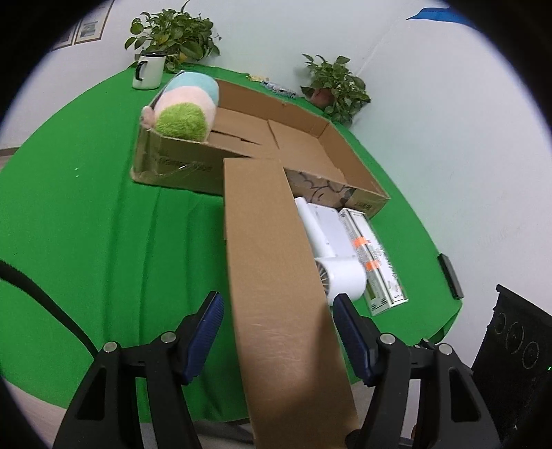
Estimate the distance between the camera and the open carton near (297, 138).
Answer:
525 mm
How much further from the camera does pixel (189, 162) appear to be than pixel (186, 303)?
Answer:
34 mm
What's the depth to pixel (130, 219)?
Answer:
214 mm
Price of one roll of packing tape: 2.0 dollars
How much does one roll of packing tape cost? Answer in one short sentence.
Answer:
One roll of packing tape costs 2.0 dollars.
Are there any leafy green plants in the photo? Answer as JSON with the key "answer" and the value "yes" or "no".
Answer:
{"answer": "yes"}
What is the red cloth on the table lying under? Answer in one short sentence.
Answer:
The cloth on the table is green, not red, and it lies under the boxes and other items.
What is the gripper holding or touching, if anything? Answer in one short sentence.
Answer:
The gripper has a tall brown cardboard box between its black fingers.
